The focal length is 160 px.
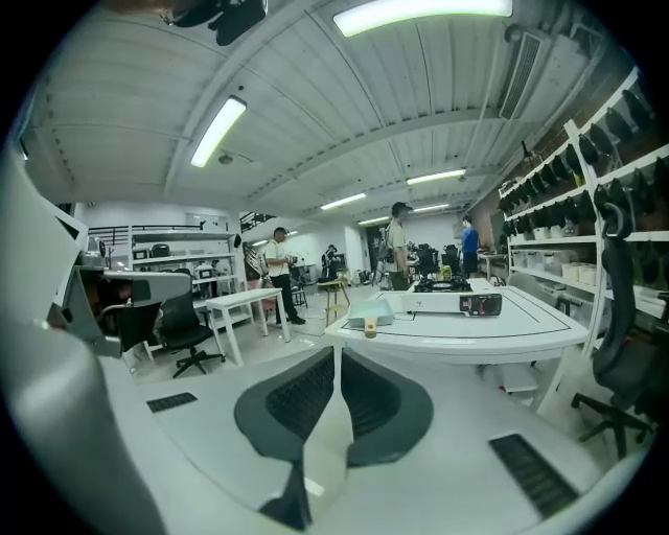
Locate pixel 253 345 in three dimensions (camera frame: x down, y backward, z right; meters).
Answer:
(1.127, -2.079, -1.265)

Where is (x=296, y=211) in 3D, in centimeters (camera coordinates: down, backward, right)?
(-197.0, -502.3, -139.0)

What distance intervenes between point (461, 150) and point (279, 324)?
5058mm

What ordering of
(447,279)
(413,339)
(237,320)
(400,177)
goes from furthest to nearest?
(400,177) → (237,320) → (447,279) → (413,339)

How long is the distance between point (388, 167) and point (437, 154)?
1.09m

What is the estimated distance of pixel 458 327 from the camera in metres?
0.39

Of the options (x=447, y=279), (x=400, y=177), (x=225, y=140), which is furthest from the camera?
(x=400, y=177)

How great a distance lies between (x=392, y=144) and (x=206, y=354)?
174.42 inches

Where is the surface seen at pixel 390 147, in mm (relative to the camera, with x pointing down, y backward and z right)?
(-2223, -2368, 952)

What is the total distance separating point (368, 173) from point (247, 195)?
300.4 cm

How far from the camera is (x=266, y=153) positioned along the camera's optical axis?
6.972 ft

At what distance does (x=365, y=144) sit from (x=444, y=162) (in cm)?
214.5

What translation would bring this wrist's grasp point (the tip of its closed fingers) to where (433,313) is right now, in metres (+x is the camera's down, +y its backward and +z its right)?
(0.107, -0.410, 0.355)

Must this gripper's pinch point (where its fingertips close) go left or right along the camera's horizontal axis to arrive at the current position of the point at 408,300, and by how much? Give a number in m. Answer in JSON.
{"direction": "right", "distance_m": 0.267}

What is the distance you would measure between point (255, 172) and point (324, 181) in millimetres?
1564

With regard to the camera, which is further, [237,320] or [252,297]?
[237,320]

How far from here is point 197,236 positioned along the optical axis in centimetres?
239.8

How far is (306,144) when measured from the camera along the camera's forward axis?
213.0 centimetres

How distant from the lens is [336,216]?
5.63 metres

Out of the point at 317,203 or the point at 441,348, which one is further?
the point at 317,203

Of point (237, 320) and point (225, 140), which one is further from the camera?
point (237, 320)

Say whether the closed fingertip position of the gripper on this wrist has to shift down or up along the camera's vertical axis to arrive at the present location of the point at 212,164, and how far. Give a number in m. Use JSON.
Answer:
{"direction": "up", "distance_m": 1.861}

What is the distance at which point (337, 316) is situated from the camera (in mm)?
3005

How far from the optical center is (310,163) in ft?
8.35

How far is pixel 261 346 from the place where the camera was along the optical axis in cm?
204.6

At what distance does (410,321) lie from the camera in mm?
504

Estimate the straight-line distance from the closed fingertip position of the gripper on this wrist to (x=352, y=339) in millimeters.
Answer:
393
